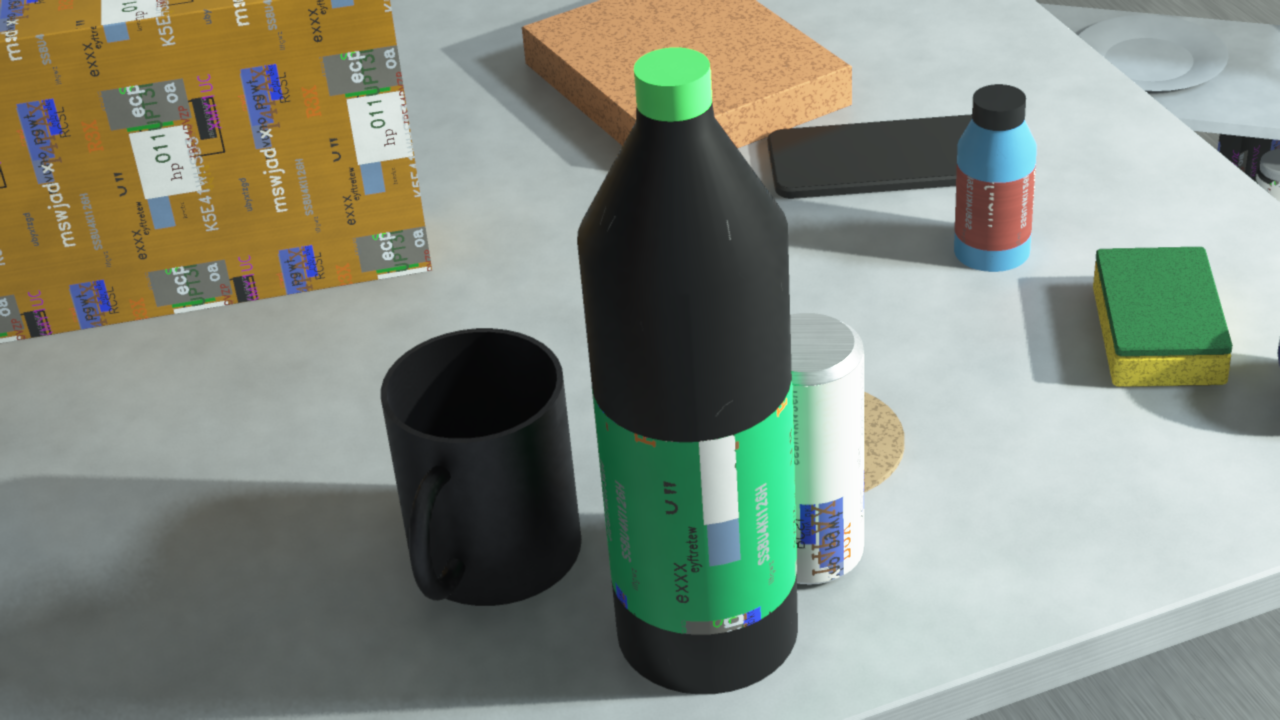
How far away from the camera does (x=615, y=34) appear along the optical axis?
1.402 m

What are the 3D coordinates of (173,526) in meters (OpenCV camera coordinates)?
(-0.245, 0.088, 1.078)

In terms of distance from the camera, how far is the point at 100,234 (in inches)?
46.67

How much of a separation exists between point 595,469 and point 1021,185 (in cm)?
30.1

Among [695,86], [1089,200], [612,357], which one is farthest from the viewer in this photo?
[1089,200]

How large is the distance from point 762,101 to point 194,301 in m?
0.383

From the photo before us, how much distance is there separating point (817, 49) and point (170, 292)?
45.7cm

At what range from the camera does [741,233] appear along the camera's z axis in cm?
82.0

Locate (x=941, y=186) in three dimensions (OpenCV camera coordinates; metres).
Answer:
(0.188, -0.108, 1.280)

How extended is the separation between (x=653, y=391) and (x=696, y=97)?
0.420 feet

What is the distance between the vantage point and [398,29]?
1.491 metres

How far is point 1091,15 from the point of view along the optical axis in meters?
2.617

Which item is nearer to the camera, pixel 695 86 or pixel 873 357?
pixel 695 86

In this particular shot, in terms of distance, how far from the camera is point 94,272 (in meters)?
1.200

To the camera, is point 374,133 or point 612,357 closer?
point 612,357

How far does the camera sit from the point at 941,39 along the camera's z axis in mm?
1428

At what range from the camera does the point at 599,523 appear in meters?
1.058
